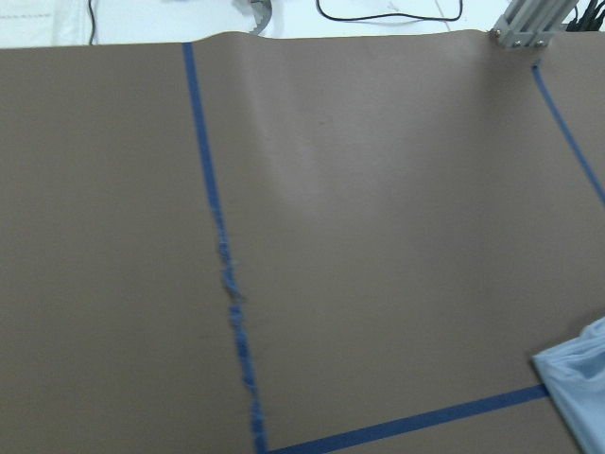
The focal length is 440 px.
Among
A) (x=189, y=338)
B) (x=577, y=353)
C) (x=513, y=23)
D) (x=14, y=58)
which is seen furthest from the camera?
(x=513, y=23)

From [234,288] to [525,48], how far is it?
457 mm

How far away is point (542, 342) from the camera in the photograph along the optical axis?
15.11 inches

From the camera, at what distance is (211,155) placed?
41.4 cm

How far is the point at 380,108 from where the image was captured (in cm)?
46.6

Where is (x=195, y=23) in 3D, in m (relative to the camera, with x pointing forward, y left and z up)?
(0.616, 0.151, 0.289)

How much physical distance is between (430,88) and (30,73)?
0.409 meters

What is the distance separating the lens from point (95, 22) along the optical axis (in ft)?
1.937

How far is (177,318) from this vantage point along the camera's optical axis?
0.348m

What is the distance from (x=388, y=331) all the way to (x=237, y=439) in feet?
0.478

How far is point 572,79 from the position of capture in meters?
0.528

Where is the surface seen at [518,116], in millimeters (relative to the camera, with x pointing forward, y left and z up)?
(490, -241, 126)

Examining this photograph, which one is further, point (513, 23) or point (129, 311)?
point (513, 23)

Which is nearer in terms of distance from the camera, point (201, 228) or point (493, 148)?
point (201, 228)

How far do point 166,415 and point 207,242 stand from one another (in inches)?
5.44

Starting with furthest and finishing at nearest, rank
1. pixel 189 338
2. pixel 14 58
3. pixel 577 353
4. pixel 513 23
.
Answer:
pixel 513 23
pixel 14 58
pixel 577 353
pixel 189 338

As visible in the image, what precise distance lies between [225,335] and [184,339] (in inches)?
1.23

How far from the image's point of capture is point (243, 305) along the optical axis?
0.360 meters

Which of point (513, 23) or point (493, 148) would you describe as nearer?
point (493, 148)

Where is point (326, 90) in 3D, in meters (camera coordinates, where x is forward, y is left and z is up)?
(0.465, -0.025, 0.147)

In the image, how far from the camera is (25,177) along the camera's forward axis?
37.7cm

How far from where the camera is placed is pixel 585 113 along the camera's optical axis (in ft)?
1.666

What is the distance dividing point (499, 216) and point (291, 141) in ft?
0.713
